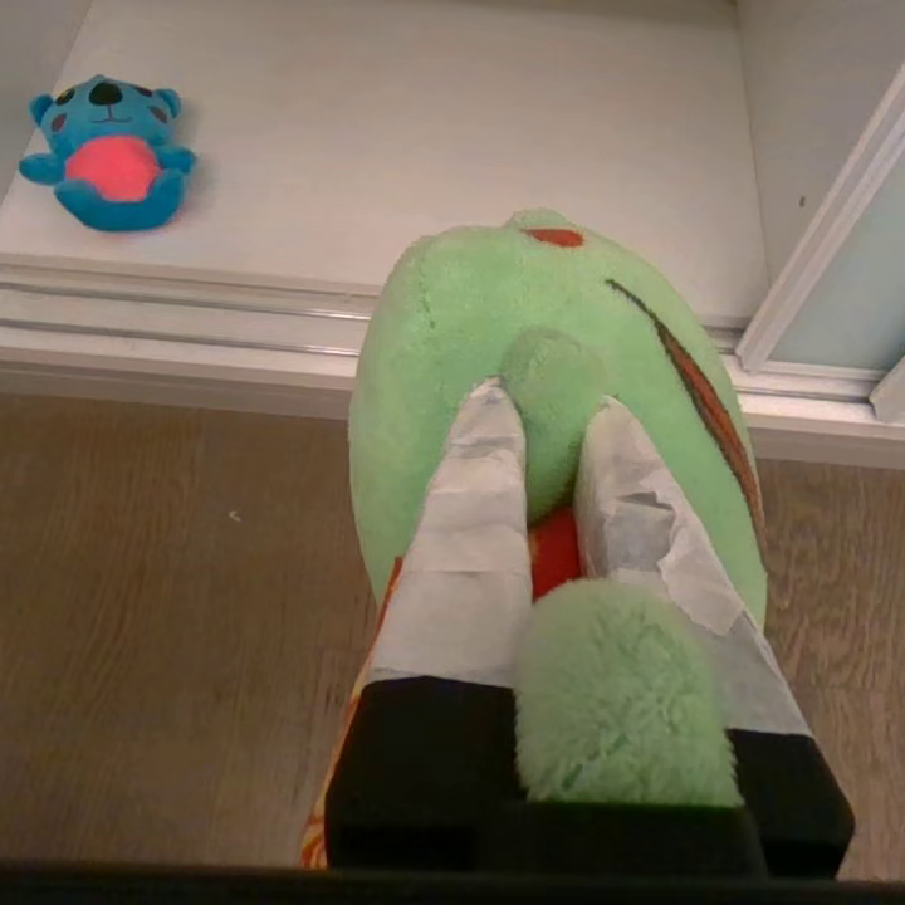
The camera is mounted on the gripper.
The teal-blue bear width?
roughly 0.13 metres
What's the depth to the teal-blue bear?
roughly 0.75 metres
